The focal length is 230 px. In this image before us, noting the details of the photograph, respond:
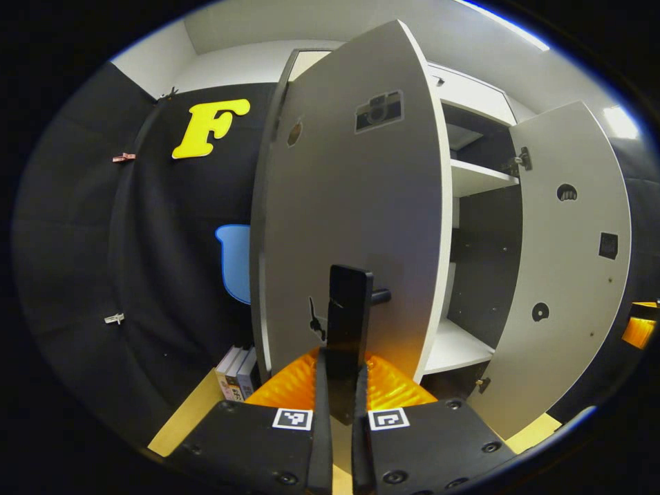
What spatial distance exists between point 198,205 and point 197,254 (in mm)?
56

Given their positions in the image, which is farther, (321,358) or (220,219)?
(220,219)

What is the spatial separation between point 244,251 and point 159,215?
0.119 m

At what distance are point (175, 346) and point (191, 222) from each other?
17.5 centimetres

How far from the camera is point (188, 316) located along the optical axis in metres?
0.198

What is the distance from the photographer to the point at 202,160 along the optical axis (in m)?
0.190

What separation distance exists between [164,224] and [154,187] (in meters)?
0.056

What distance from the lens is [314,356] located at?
112mm

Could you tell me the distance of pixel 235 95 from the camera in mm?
187

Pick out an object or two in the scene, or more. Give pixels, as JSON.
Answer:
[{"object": "wooden table", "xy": [186, 420]}, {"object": "shoe cabinet", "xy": [474, 178]}, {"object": "white bottom board", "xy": [458, 343]}]

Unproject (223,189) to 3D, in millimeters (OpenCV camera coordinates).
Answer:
(-106, -66, 194)

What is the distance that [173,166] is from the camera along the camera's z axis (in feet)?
0.618

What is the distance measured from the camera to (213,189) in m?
0.194

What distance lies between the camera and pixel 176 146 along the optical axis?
0.614 feet

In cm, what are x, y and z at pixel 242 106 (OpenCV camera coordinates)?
(-10.1, -18.2, 18.8)

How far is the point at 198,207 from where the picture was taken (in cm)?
19.4

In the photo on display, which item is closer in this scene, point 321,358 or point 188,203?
point 321,358
